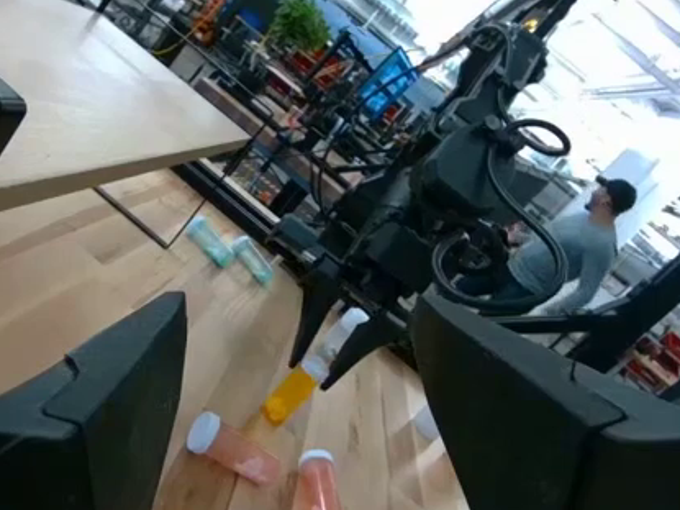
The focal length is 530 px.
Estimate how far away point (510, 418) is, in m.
0.075
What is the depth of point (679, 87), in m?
3.680
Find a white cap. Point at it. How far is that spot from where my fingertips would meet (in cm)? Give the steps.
Where the fingertips would meet: at (311, 320), depth ≈ 11.0 cm
White cap: at (205, 427), depth ≈ 34.3 cm
Forward = object depth - fingertip depth = 34.3 - 11.0 = 23.3 cm
Right of the fingertips ≈ -4.7 cm
Down from the fingertips ≈ 11.0 cm
Straight-line distance = √(forward² + right² + down²) = √(23.3² + (-4.7)² + 11.0²) = 26.2 cm
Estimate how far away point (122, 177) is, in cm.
24.8
